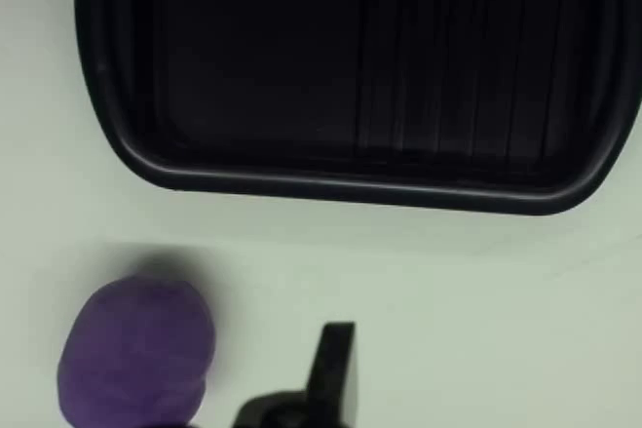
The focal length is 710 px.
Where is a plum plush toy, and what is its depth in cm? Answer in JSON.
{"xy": [140, 346], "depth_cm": 33.7}
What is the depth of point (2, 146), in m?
0.361
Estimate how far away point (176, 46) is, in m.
0.348
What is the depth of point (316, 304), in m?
0.381
